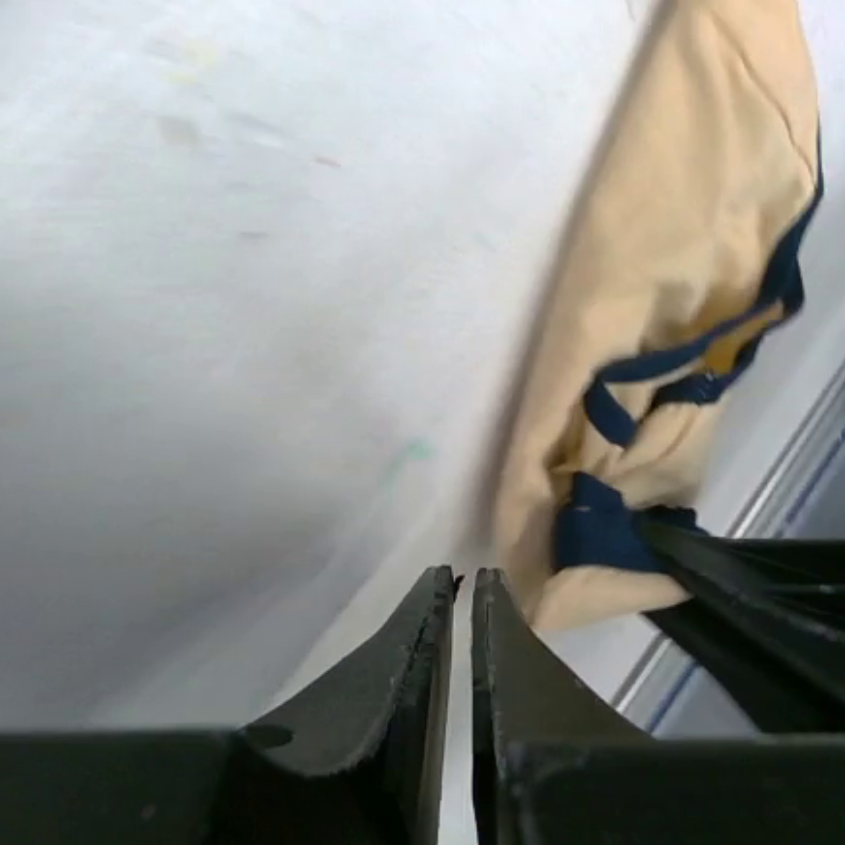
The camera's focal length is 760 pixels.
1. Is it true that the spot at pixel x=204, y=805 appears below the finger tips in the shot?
Yes.
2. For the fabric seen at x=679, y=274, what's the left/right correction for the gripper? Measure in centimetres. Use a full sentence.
The left/right gap between the gripper fingers and the fabric measures 5.1 cm to the right.
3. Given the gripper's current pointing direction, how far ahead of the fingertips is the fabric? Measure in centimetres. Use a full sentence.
Moving straight along its axis, the tool tip reaches the level of the fabric after 7.6 cm.
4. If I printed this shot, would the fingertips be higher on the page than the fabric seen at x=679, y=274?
No.
